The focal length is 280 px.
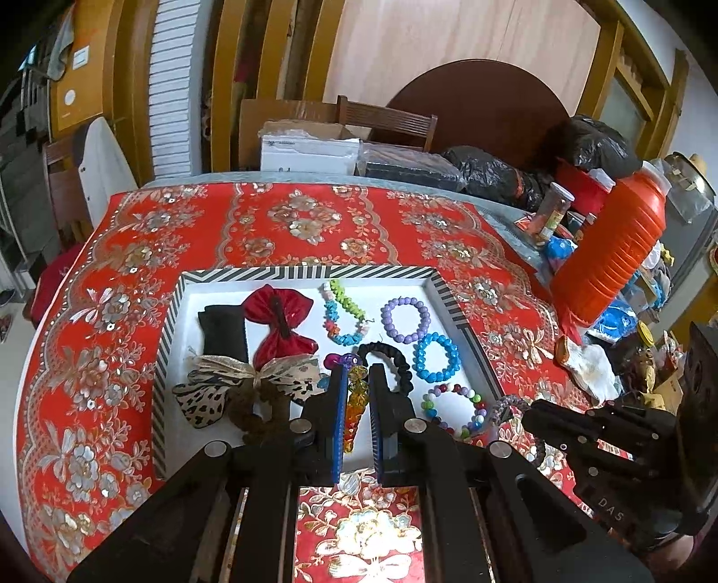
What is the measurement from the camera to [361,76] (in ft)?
2.831

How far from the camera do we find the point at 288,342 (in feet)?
0.861

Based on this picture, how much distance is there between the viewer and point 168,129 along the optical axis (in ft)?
2.383

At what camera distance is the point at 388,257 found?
1.400ft

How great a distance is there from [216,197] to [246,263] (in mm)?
216

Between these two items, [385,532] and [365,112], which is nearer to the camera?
[385,532]

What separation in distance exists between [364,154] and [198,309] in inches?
23.07

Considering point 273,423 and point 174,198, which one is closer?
point 273,423

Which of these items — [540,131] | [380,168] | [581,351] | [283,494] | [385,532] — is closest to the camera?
[283,494]

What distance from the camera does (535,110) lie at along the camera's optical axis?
93.3 centimetres

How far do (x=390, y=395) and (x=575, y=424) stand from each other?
0.138m

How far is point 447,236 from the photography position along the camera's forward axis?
521 millimetres

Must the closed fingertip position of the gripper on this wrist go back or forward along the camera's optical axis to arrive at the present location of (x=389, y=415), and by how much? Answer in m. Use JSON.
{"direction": "back", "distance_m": 0.047}

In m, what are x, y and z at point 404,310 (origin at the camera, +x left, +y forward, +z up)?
(-0.058, 0.353, -0.011)

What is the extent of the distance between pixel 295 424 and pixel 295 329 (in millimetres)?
224

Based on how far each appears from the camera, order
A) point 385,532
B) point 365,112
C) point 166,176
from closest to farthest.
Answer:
1. point 385,532
2. point 365,112
3. point 166,176

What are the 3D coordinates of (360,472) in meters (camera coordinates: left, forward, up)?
(-0.001, 0.207, -0.149)

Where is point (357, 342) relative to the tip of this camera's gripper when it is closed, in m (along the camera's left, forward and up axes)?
(0.002, 0.169, -0.010)

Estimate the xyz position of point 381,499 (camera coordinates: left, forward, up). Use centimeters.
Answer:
(-1.9, 19.5, -17.3)

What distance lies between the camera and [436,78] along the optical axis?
85.5 cm

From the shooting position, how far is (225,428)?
0.207m

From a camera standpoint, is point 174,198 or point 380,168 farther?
point 380,168

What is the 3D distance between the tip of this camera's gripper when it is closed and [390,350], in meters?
0.158

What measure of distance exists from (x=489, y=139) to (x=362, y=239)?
3.664ft

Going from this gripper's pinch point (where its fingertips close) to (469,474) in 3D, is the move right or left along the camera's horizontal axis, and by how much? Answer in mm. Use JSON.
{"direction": "right", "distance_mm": 31}

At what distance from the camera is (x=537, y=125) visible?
3.257 feet

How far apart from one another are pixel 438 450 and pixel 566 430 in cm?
13.3
